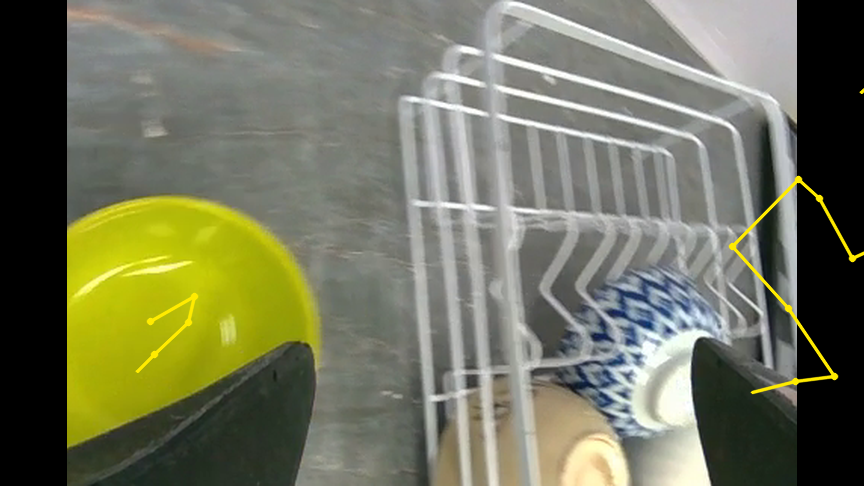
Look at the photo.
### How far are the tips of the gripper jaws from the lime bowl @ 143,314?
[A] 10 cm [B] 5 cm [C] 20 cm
C

